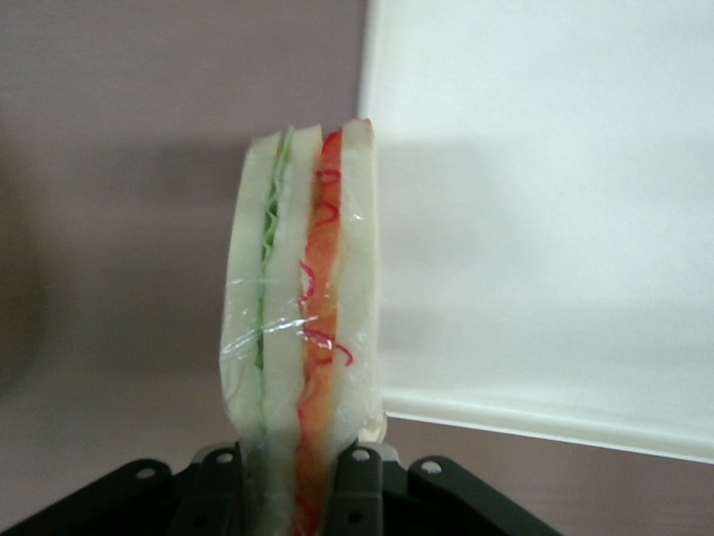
I'm trying to tell which is farther from the camera, the tray at 547,223 or the surface at 569,429.
The surface at 569,429.
How far away does the surface at 480,144 sit from the point where this was shot?
21.7 cm.
Which of these is closer to the viewer: the surface at 355,108 or the sandwich at 302,324?
The sandwich at 302,324.
How far is the tray at 547,223 located from the sandwich at 302,324?
16.5 cm.
What's the depth to the surface at 608,475?
29.1 cm.
So which is further, the surface at 94,509 or the surface at 89,123?
The surface at 89,123.
